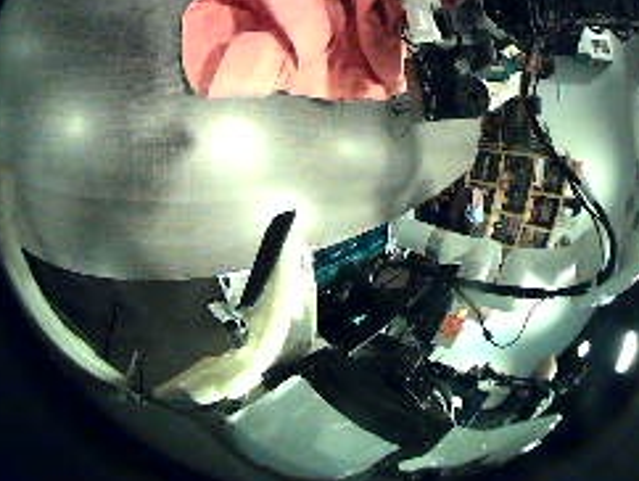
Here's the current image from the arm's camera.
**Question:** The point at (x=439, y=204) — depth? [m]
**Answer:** approx. 2.311 m

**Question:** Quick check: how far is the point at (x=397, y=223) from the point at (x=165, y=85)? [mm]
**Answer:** approx. 631 mm

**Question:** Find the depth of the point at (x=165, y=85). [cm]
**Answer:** approx. 12.1 cm

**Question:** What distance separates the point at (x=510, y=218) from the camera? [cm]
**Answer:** approx. 174.0 cm

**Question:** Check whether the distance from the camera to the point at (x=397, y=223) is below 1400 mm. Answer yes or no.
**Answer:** yes

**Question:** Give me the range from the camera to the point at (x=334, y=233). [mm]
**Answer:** approx. 344 mm

